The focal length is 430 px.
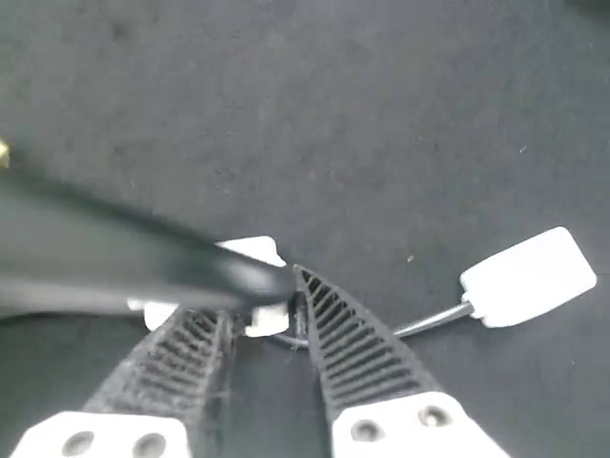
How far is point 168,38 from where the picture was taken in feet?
0.65

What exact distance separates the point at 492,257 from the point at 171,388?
16.1 cm

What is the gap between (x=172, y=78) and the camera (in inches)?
7.67

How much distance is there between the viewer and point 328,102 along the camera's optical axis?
207 millimetres

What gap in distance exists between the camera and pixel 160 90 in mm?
193

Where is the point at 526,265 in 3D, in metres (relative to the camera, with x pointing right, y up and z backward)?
(0.095, -0.016, -0.191)

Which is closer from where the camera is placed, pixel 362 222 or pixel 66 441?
pixel 66 441

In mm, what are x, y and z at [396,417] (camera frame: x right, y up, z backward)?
(15, -34, -79)

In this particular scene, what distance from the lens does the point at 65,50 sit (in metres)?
0.19

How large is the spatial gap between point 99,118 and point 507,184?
193 mm

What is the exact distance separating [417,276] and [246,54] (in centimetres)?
13.1

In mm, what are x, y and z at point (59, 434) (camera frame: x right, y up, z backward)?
(-44, -35, -74)

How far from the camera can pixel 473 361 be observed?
0.19 m

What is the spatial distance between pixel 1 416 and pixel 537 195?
9.86 inches

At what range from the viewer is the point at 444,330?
19.5 cm

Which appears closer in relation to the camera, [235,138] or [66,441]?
[66,441]

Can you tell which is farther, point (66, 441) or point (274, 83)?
point (274, 83)

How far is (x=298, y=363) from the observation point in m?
0.18

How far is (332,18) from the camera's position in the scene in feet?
0.71

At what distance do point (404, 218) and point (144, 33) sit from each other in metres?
0.15
